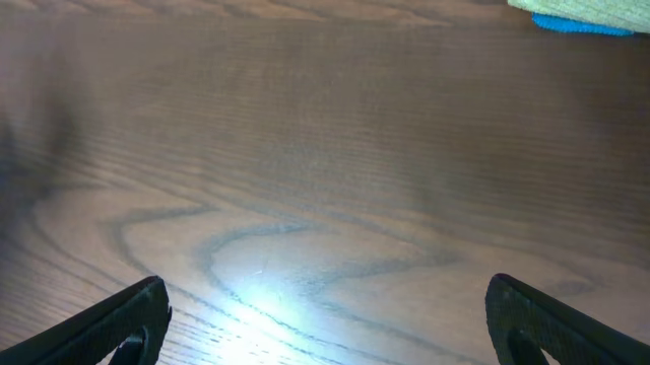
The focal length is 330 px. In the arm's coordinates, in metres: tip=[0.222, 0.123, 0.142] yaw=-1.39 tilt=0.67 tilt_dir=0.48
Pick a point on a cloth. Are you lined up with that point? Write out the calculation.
Cloth: at (605, 16)
Going straight down, the gripper lands at: (370, 271)
Offset right in the picture ≈ 0.161 m
Offset up in the picture ≈ 0.168 m
Picture right, in the arm's axes = (cos(yaw), sin(yaw)) = (cos(-1.39), sin(-1.39)) = (0.180, -0.984)
Picture up, in the arm's axes = (-sin(yaw), cos(yaw)) = (0.984, 0.180)
Move = offset right × picture right + offset up × picture up = 0.161 × (0.180, -0.984) + 0.168 × (0.984, 0.180) = (0.194, -0.128) m
New position = tip + move = (0.222, 0.123) + (0.194, -0.128) = (0.416, -0.005) m
Length of the move = √(0.194² + (-0.128)²) = 0.232 m
Lined up (within 0.02 m)? 0.232 ≥ 0.02, so no
